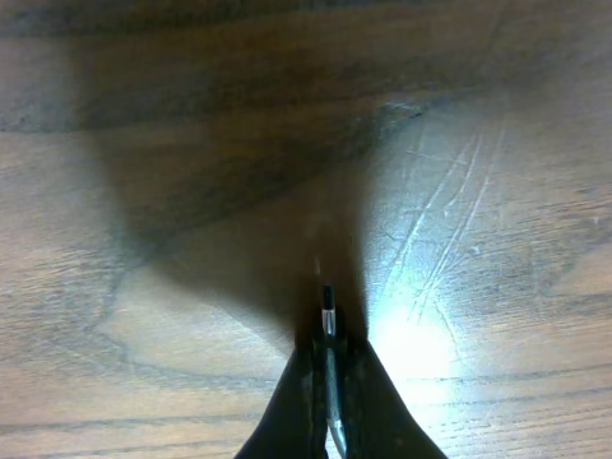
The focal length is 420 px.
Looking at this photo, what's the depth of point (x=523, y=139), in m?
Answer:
0.063
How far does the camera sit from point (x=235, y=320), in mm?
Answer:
87
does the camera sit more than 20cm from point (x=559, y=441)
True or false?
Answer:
False
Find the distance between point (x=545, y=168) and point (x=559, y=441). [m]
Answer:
0.100
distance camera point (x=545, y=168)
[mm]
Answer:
66
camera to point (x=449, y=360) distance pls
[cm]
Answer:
9.6
